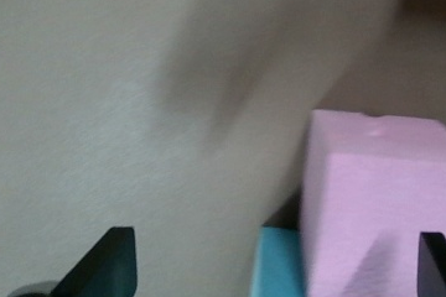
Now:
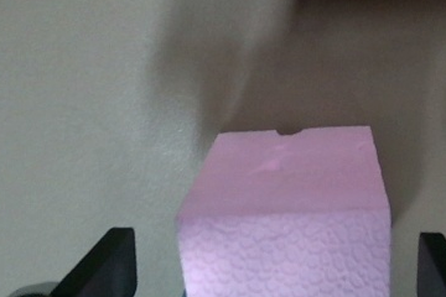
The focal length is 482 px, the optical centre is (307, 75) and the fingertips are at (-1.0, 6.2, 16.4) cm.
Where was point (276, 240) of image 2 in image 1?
[404, 178]
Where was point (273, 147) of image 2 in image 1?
[369, 123]
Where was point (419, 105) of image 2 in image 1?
out of view
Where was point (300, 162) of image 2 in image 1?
[400, 133]
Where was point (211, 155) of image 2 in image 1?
[320, 121]
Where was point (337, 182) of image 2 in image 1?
[440, 147]
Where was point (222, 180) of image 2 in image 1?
[346, 136]
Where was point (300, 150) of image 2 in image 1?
[393, 127]
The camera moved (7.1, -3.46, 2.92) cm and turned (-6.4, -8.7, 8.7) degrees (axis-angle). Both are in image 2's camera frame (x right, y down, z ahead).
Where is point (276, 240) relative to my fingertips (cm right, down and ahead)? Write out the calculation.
In image 1: (404, 178)
Lens distortion: small
Corrected for the turn = (404, 178) rotated by (6.4, 8.7, -8.7) degrees = (492, 104)
Disparity in x = 492 - 276 = 216 px
Pixels from centre = 492 - 307 = 185 px
Depth = (focal length · move right - pixels from centre · move ahead) / disparity = (482 · 7.1 - 185 · 2.92) / 216 = (3422.2 - 540.2) / 216 = 2882 / 216 = 13.3 cm
Right of the camera = (x - centre x) · depth / focal length = (276 - 307) · 13.3 / 482 = -0.9 cm
Down from the camera = (y - centre y) · depth / focal length = (240 - 75) · 13.3 / 482 = 4.6 cm
From the fingertips = (right, down, depth) - fingertips = (-0.9, 4.6, 13.3) - (-1.0, 6.2, 16.4) = (0.1, -1.6, -3.1) cm
Between the fingers? no
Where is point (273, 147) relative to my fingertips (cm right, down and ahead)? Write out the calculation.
In image 1: (369, 123)
Lens distortion: small
Corrected for the turn = (369, 123) rotated by (6.4, 8.7, -8.7) degrees = (448, 54)
Disparity in x = 448 - 273 = 175 px
Pixels from centre = 448 - 307 = 141 px
Depth = (focal length · move right - pixels from centre · move ahead) / disparity = (482 · 7.1 - 141 · 2.92) / 175 = (3422.2 - 411.72) / 175 = 3010.48 / 175 = 17.2 cm
Right of the camera = (x - centre x) · depth / focal length = (273 - 307) · 17.2 / 482 = -1.2 cm
Down from the camera = (y - centre y) · depth / focal length = (147 - 75) · 17.2 / 482 = 2.6 cm
From the fingertips = (right, down, depth) - fingertips = (-1.2, 2.6, 17.2) - (-1.0, 6.2, 16.4) = (-0.2, -3.6, 0.8) cm
Between the fingers? no
